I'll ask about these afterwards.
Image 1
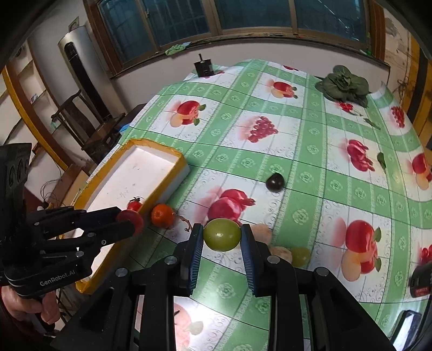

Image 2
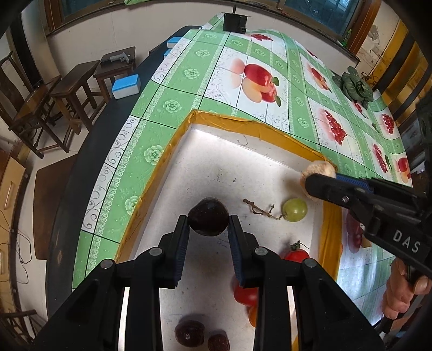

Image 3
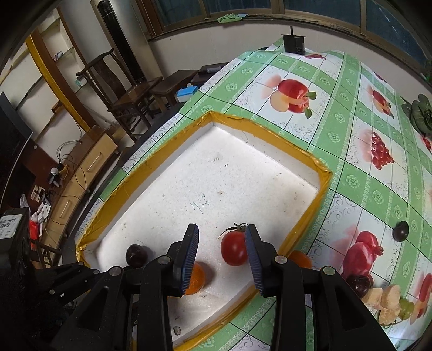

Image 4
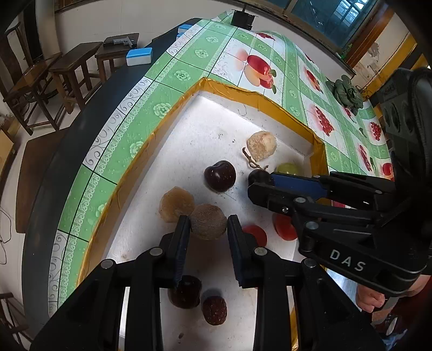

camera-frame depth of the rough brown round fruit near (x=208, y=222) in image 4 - 4.7 in
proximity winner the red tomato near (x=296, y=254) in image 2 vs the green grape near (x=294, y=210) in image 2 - the red tomato
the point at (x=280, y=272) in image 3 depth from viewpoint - 2.8 in
